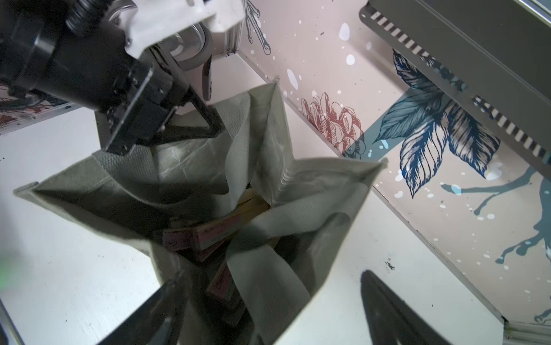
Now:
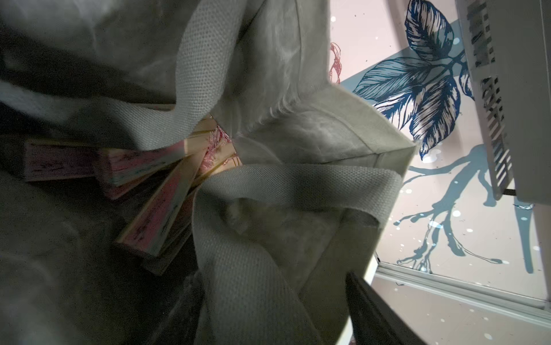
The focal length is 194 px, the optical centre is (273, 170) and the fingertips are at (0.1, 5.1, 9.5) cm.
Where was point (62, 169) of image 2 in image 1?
[176, 244]
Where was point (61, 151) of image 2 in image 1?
[176, 234]
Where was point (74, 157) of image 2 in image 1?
[181, 237]
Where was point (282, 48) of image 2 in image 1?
[279, 144]
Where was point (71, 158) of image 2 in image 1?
[180, 238]
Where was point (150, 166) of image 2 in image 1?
[220, 235]
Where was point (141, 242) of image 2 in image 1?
[220, 290]
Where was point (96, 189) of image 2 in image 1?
[192, 256]
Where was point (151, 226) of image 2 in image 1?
[225, 279]
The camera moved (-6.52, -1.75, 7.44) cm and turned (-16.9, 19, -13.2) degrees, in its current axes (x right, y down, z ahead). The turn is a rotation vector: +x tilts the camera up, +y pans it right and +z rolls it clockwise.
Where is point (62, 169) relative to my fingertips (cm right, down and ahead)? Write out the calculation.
In image 1: (176, 244)
Lens distortion: small, but non-square pixels can throw off triangulation
Depth by eye ≈ 14.8 cm
Right of the camera = (x − centre x) × depth / focal length = (62 − 273) × 14.8 / 194 = -16.1 cm
Down from the camera = (y − centre y) × depth / focal length = (169 − 170) × 14.8 / 194 = -0.1 cm
From the fingertips = (right, down, depth) − fingertips = (-16.1, -0.1, 14.8) − (0.1, 5.1, 9.5) = (-16.2, -5.2, 5.3) cm
Would the fingertips close on that exact spot? no
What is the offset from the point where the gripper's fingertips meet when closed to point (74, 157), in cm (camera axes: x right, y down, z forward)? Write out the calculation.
In image 1: (181, 237)
Lens distortion: small
Without the rotation = (181, 237) rotated by (16.9, -19, 13.2) degrees = (81, 151)
Parallax in x = 81 − 74 = 7 px, too small to triangulate
Depth by eye ≈ 15.6 cm
Right of the camera = (x − centre x) × depth / focal length = (74 − 273) × 15.6 / 194 = -16.0 cm
Down from the camera = (y − centre y) × depth / focal length = (157 − 170) × 15.6 / 194 = -1.0 cm
From the fingertips = (right, down, depth) − fingertips = (-16.0, -1.0, 15.6) − (0.1, 5.1, 9.5) = (-16.1, -6.1, 6.1) cm
Would the fingertips close on that exact spot? no
